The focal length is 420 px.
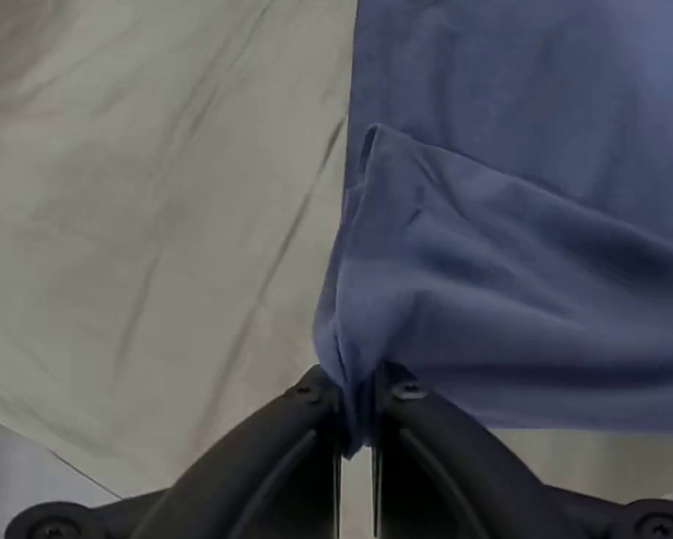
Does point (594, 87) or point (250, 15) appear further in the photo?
point (250, 15)

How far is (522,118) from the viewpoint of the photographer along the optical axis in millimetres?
187

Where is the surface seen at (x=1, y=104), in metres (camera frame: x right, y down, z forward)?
(-0.260, -0.112, 0.236)

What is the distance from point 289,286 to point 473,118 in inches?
4.72

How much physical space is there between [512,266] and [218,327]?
127 mm

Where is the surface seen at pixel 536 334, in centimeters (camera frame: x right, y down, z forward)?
(7.7, 2.8, 15.1)

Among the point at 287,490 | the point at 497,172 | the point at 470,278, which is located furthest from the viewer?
the point at 497,172

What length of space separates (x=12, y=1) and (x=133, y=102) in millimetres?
282

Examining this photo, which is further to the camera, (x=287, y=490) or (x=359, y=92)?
(x=359, y=92)

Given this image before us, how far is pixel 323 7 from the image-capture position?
224 millimetres

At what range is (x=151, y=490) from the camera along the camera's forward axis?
163 millimetres

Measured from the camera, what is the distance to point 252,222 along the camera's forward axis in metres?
0.19

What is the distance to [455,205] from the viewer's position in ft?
0.57

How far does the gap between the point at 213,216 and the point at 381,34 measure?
139 millimetres

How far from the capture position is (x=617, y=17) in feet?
0.65

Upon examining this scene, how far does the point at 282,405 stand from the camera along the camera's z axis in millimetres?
92

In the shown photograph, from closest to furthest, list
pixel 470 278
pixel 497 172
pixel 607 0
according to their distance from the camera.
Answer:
pixel 470 278 → pixel 497 172 → pixel 607 0

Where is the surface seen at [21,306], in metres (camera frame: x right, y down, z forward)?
(-0.173, 0.028, 0.190)

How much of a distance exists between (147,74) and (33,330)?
6.52 inches

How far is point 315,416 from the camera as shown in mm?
88

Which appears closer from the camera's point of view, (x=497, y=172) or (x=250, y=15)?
(x=497, y=172)

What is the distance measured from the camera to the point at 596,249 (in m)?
0.16
